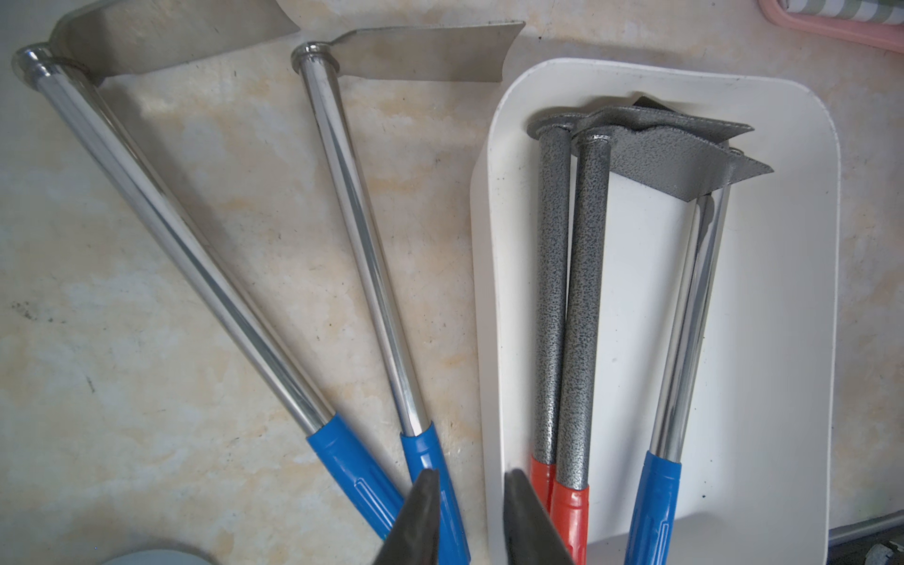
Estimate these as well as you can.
The off-center distance of the speckled rough-coated shaft at (594, 148) from the gripper centerline is 3.7in to the right.
The alignment correction needed for the blade at (459, 53) in the gripper's own frame is 0.0in to the right and 4.9in up.
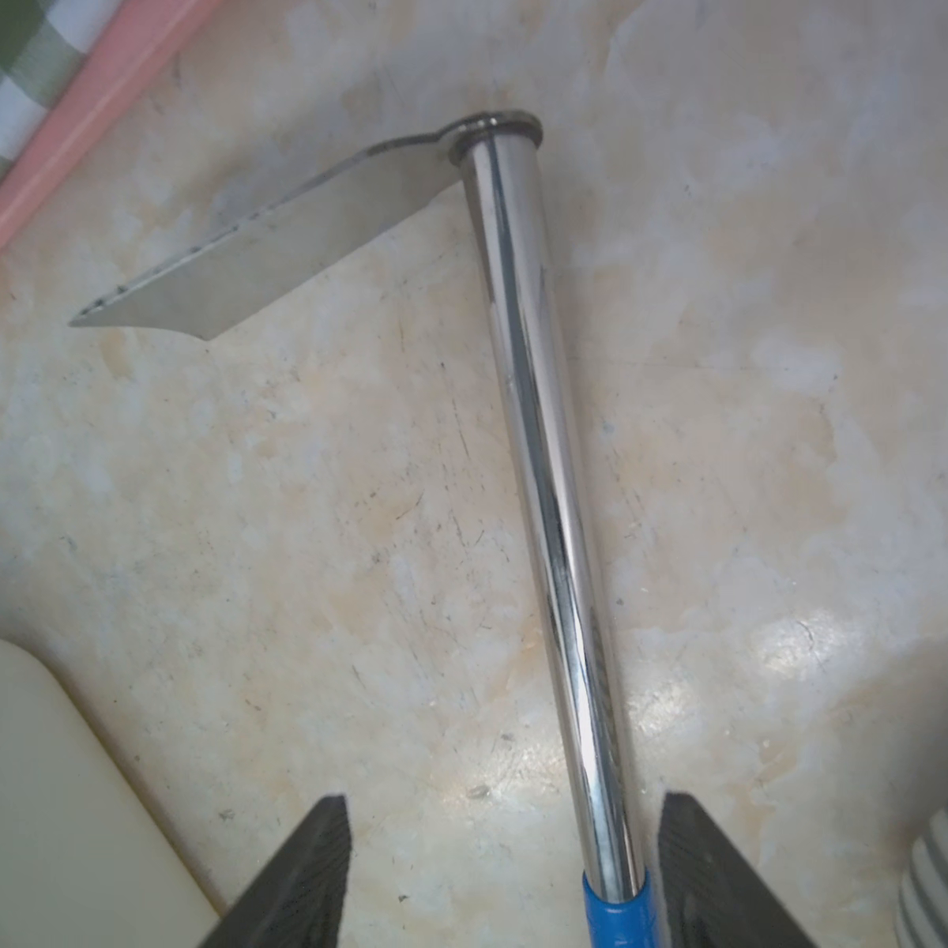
The off-center distance of the blade at (210, 287) from the gripper centerline is 3.9in to the left.
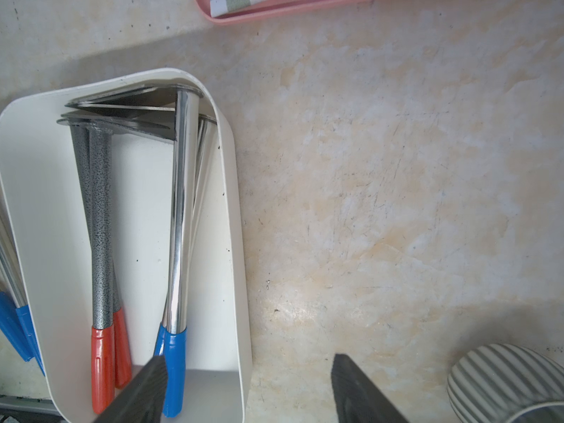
The off-center distance of the speckled rough-coated shaft at (99, 134) from the gripper centerline is 6.7in to the left.
